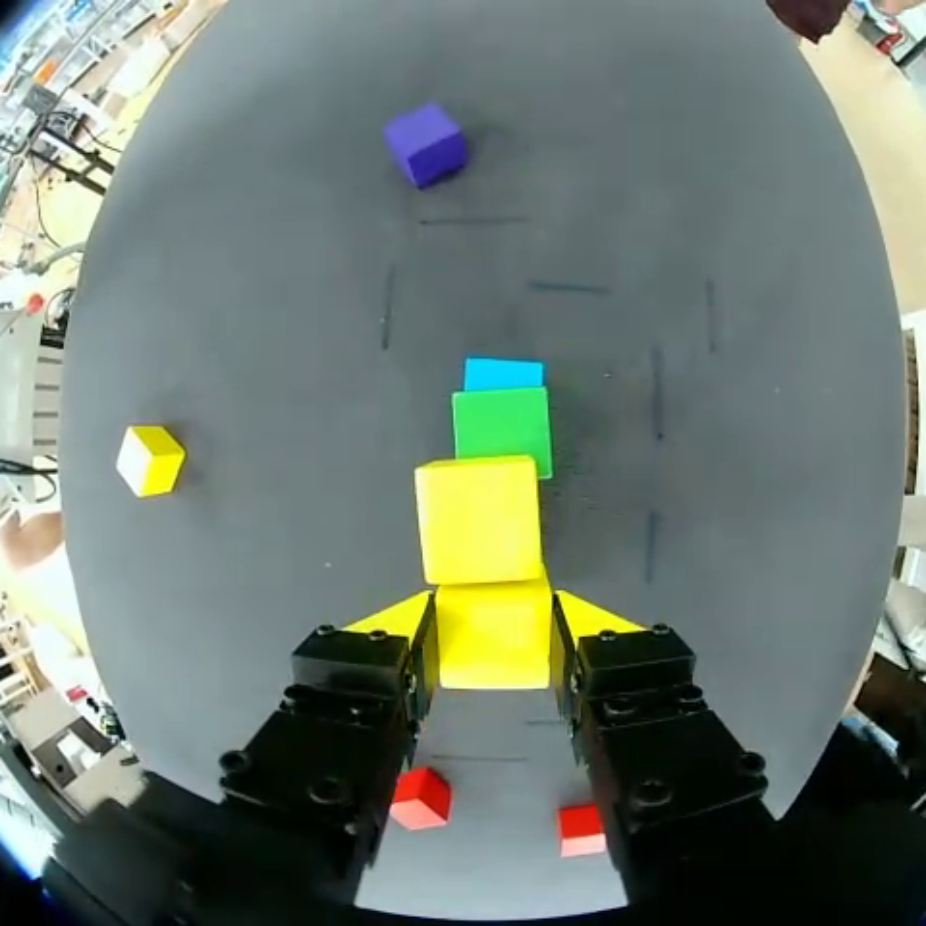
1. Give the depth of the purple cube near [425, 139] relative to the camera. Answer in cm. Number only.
15.1
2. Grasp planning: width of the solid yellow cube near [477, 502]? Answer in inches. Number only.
1.2
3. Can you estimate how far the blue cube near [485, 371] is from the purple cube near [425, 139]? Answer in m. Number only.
0.122
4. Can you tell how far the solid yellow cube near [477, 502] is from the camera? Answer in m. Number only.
0.098
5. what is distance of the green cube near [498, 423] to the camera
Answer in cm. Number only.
12.8
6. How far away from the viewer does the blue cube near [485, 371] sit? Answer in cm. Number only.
15.6
